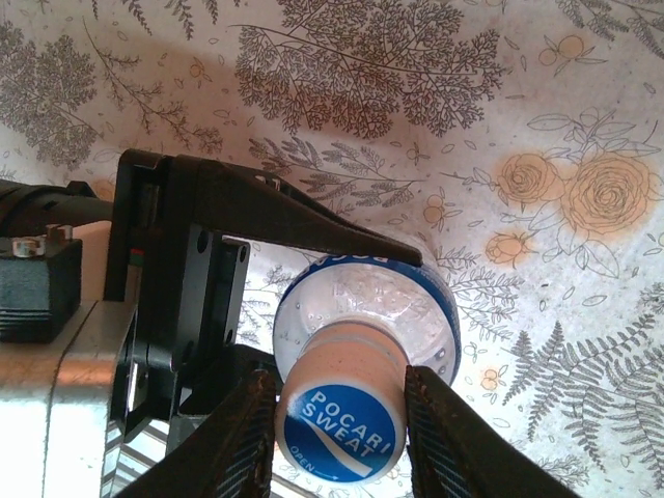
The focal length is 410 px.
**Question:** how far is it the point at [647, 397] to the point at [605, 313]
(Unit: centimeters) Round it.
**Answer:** The point at [605, 313] lies at a distance from the point at [647, 397] of about 5 centimeters.

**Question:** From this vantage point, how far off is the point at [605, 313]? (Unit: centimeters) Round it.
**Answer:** The point at [605, 313] sits 22 centimeters from the camera.

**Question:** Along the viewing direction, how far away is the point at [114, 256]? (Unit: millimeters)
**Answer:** The point at [114, 256] sits 133 millimeters from the camera.

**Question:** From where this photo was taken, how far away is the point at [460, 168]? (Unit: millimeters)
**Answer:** From where the picture was taken, the point at [460, 168] is about 226 millimeters away.

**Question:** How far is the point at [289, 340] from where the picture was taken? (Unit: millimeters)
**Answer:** From where the picture was taken, the point at [289, 340] is about 125 millimeters away.

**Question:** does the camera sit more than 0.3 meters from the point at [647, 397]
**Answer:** no

